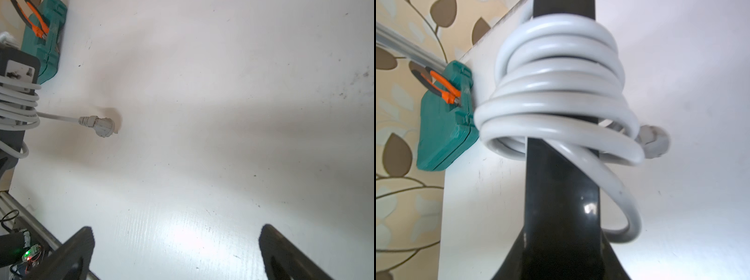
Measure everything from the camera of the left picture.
* **more distant: pixel x=106, y=203 or pixel x=52, y=157:** pixel x=52, y=157
* **range delta pixel x=92, y=217 minus pixel x=286, y=179 (centimetres):** 11.8
* **spatial distance pixel x=106, y=203 to pixel x=228, y=56 (centimetres):** 29.1
* **lens-to-pixel x=339, y=170 distance (centimetres):** 16.3
* **measured depth of pixel x=183, y=179 (centimetres):** 22.7
* **real distance pixel x=92, y=217 to pixel x=339, y=170 (centimetres):** 35.4
